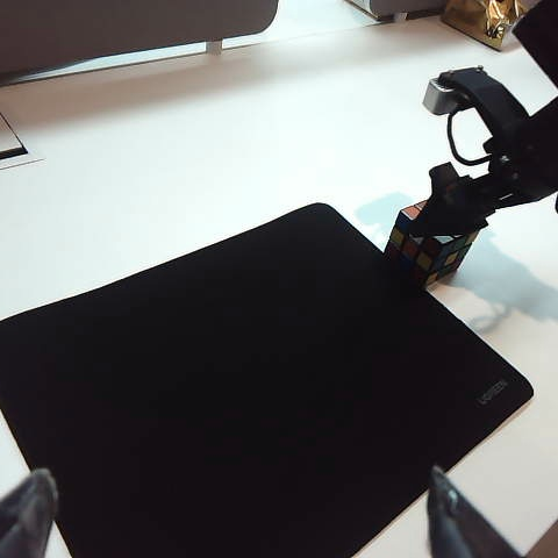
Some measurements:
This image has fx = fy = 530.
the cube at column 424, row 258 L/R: Right.
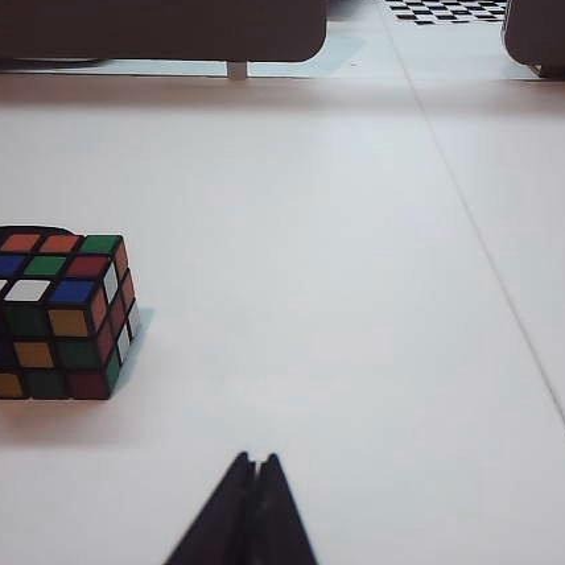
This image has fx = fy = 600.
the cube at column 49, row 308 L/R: Left.
